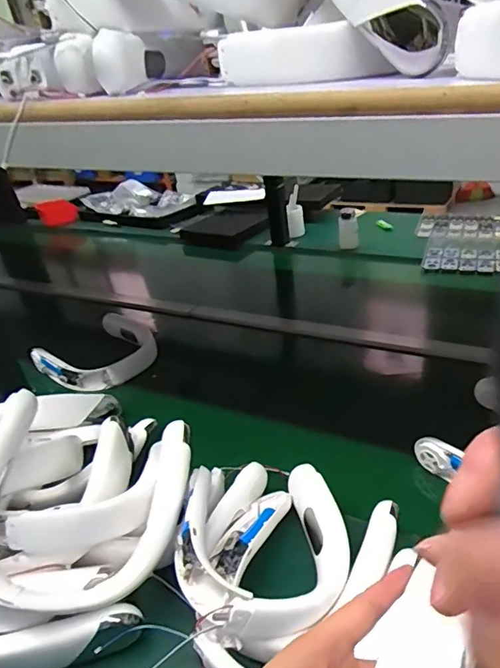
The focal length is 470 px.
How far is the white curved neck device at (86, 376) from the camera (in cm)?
91.4
